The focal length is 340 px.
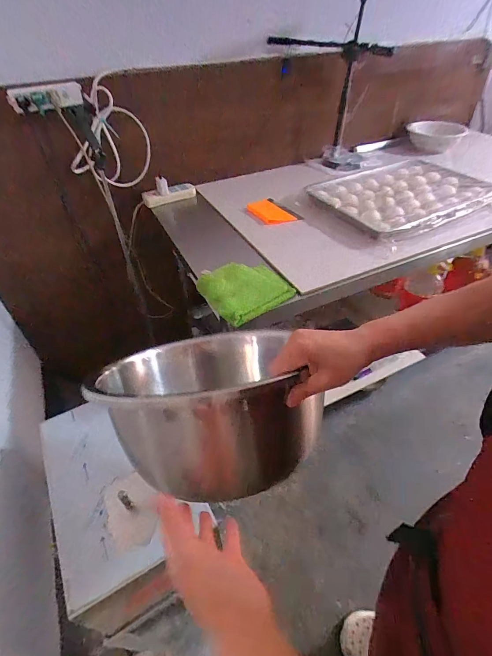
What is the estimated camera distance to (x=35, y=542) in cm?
99.2

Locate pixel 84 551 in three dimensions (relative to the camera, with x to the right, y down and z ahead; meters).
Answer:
(-0.322, 0.446, 0.678)

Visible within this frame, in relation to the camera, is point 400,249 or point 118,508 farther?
point 400,249

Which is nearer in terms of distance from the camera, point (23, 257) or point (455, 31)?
point (23, 257)

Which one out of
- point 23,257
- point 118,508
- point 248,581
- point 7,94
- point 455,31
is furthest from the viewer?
point 455,31

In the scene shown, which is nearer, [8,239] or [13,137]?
[13,137]

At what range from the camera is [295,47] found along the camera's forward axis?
110.8 cm

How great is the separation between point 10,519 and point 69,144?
114.4 cm

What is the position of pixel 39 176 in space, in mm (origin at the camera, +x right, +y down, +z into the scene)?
(-700, -516, 1154)

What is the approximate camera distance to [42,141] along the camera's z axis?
106.9 centimetres

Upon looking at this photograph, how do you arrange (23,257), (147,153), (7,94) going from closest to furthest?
(7,94), (147,153), (23,257)

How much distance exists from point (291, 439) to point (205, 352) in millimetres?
337

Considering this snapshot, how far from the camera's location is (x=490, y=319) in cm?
40.9

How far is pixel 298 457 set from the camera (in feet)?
1.556

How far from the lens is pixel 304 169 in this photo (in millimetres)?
1421

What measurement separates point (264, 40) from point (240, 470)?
1.309 meters

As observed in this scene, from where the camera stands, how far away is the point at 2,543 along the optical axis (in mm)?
942

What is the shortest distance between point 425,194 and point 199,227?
89.5 cm

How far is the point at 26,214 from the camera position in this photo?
124.2cm

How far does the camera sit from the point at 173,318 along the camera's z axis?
1.646 m

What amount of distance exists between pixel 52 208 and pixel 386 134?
1961 mm

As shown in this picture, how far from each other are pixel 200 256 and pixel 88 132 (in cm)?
82.0

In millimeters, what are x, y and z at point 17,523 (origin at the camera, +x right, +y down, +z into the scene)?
(-659, 564, 980)
